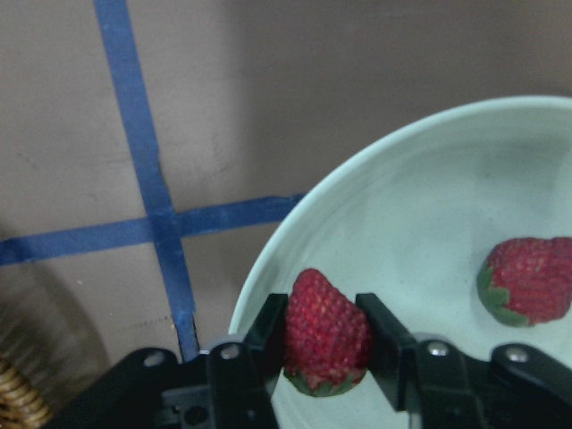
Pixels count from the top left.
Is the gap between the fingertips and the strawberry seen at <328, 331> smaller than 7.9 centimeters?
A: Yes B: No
A
